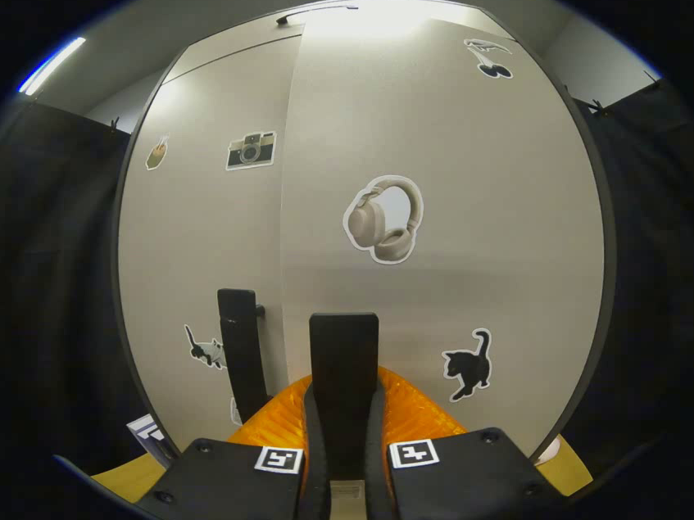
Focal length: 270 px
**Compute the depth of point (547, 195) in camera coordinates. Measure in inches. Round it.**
6 in

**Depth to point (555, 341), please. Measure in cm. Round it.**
16 cm

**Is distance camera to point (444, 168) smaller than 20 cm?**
yep

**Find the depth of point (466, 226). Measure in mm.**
168 mm

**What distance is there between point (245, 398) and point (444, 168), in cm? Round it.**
25 cm

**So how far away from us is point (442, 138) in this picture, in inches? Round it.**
7 in

